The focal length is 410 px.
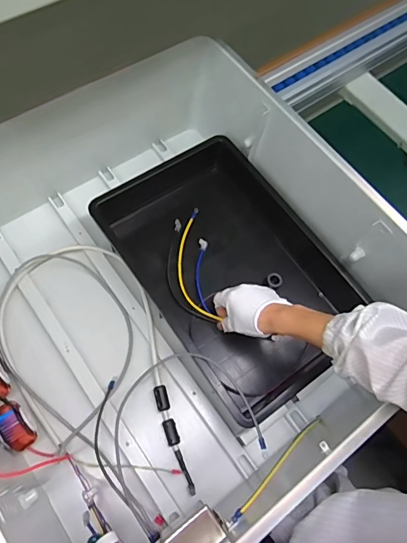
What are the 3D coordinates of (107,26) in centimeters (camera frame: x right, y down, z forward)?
(-51.7, -131.9, 223.0)

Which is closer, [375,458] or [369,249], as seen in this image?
[369,249]

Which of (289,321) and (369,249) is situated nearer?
(289,321)

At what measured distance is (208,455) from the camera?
2.093 feet

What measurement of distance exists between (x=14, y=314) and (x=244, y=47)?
6.801 ft

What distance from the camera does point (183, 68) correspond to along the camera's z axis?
0.74 m

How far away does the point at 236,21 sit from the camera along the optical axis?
6.970ft

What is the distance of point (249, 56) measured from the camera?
223.1 centimetres

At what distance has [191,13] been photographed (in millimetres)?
2133

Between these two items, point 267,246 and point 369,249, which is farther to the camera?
point 267,246

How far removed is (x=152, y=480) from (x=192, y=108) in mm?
665

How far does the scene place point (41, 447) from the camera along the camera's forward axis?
0.60 m

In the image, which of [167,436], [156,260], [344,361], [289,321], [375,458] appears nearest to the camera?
[344,361]

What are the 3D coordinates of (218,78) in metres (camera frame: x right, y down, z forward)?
(0.025, -0.335, 0.723)

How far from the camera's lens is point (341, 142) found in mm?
1328

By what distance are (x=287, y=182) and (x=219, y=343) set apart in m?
0.30

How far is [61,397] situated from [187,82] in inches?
23.31

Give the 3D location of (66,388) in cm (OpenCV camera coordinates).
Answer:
(-21.5, 18.4, 64.0)

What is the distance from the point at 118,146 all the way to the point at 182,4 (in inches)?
66.11

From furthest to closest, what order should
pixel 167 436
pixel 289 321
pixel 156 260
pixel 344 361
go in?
1. pixel 156 260
2. pixel 167 436
3. pixel 289 321
4. pixel 344 361

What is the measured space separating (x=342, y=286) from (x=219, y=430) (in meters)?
0.32

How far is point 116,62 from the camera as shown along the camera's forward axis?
2.37 metres

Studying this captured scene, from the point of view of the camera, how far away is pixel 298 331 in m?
0.56
